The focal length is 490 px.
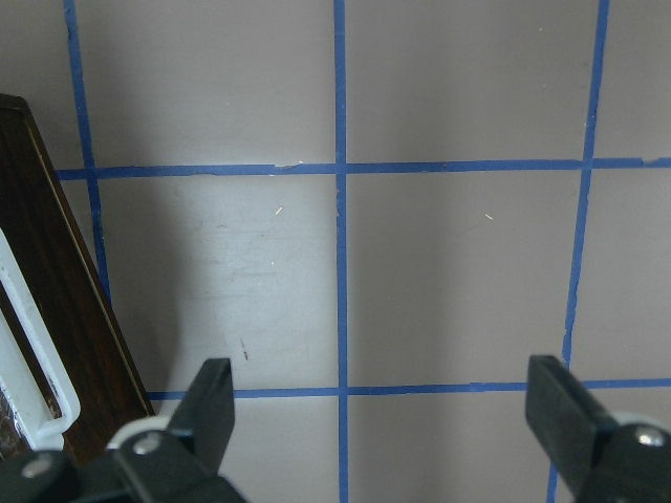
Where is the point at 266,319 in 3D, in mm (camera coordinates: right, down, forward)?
(-78, 71, 504)

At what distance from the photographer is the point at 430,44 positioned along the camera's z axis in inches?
17.49

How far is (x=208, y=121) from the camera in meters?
0.46

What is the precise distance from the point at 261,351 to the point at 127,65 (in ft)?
0.99

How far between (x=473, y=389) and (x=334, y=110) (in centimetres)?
32.5

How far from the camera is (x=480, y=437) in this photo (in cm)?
54.3

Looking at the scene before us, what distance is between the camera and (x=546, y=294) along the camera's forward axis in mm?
504

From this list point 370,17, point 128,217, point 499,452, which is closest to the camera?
point 370,17

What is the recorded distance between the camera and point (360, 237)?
19.12 inches

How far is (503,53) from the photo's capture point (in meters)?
0.45

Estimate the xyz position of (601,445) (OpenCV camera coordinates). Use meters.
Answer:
(0.056, 0.042, 0.106)

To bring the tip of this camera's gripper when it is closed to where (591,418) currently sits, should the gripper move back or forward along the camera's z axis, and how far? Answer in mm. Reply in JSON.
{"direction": "back", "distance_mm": 51}

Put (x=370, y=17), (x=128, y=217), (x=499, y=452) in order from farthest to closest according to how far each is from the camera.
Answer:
(x=499, y=452) > (x=128, y=217) > (x=370, y=17)

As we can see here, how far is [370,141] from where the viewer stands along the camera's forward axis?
0.46 meters

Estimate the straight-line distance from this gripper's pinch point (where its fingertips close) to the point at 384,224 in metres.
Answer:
0.33

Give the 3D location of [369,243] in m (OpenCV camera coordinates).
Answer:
(0.026, -0.006, 0.487)

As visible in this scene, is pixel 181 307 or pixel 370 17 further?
pixel 181 307

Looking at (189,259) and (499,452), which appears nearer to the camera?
(189,259)

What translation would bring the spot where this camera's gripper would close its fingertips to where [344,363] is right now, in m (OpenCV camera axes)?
(-0.010, 0.081, 0.358)

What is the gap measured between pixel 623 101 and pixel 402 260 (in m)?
0.26

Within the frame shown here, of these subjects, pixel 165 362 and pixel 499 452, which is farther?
pixel 499 452

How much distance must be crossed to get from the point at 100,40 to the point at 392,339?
396 millimetres

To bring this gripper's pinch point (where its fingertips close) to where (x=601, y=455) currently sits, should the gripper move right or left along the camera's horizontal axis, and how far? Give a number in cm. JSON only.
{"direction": "right", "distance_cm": 4.4}

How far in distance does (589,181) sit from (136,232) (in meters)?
0.44

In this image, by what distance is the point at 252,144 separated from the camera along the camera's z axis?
18.20 inches

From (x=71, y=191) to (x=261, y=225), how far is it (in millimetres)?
182

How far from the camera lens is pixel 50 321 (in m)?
0.40
